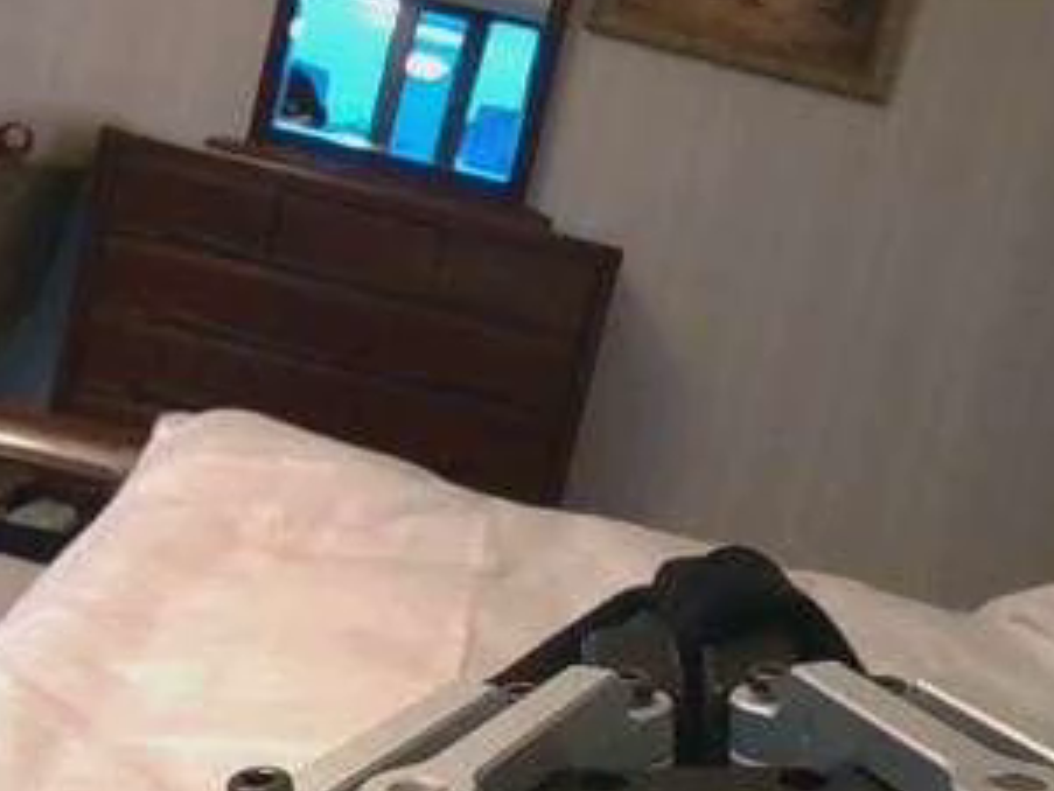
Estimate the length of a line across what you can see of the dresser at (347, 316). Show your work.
Physical size ≈ 108.1 cm
Endpoints: (83, 266), (588, 363)
Size in the image = √((588 − 83)² + (363 − 266)²) = 514 px
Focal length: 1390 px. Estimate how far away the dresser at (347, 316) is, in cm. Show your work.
Depth = focal length × physical size / size in the image = 1390 × 108.1 / 514 = 292.3 cm
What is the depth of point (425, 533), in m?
1.27
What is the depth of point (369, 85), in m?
3.31
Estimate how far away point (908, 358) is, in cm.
353.1
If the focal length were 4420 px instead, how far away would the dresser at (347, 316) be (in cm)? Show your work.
Depth = focal length × physical size / size in the image = 4420 × 108.1 / 514 = 929.6 cm
